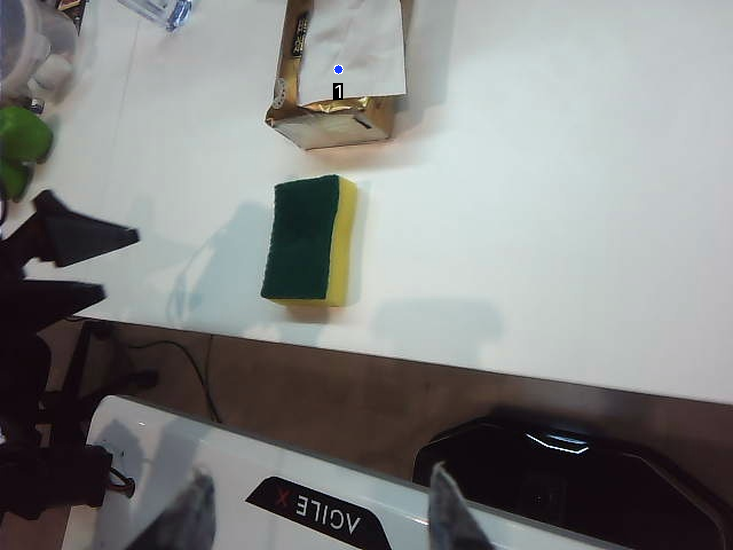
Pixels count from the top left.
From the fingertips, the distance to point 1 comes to 36.1 centimeters.
